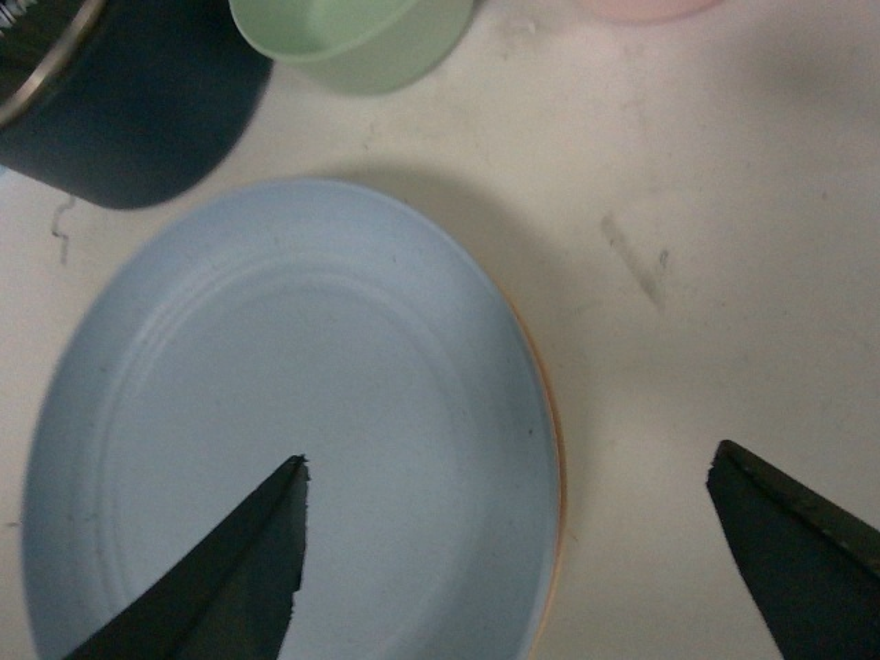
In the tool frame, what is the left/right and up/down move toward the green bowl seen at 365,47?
1.5 inches left and 2.4 inches up
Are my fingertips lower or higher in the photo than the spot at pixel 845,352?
lower
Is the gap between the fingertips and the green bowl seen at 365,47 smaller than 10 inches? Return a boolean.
true
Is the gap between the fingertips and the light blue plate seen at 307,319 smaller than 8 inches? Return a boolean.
true
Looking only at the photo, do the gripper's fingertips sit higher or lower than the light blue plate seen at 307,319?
lower
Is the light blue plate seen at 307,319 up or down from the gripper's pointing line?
down
